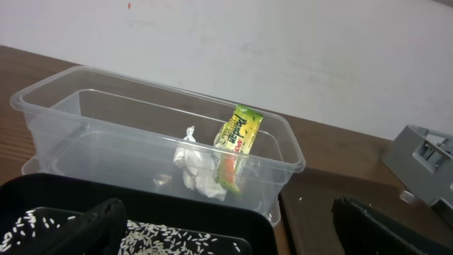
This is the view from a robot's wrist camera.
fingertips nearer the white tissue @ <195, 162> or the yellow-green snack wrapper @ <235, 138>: the white tissue
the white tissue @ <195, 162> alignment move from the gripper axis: left: 0.035 m / down: 0.071 m
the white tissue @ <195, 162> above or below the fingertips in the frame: above
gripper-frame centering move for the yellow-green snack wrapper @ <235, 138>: right: 0.011 m / down: 0.093 m
